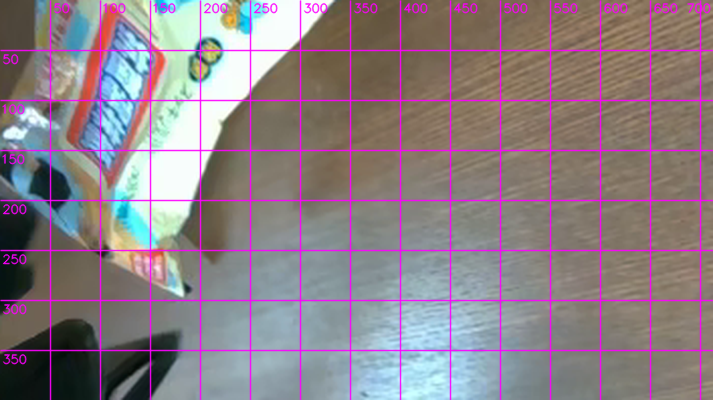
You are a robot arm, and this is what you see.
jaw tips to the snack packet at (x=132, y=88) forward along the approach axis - 21 centimetres
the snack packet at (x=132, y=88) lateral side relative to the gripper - Left
